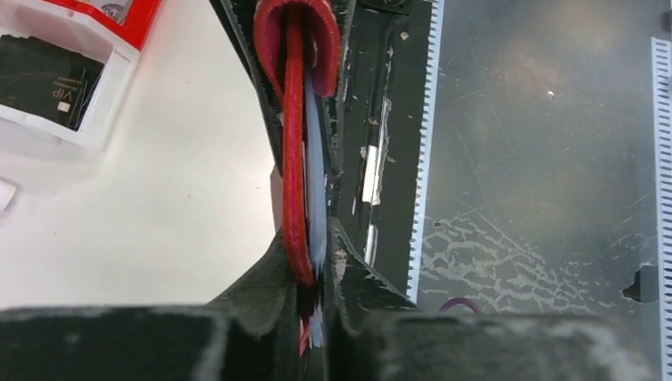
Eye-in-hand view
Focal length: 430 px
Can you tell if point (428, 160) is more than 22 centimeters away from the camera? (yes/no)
yes

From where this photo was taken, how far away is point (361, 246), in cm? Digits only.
49.9

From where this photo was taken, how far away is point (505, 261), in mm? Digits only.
537

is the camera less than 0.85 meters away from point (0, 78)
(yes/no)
yes

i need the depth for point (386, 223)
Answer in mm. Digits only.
510

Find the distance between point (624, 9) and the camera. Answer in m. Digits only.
0.653

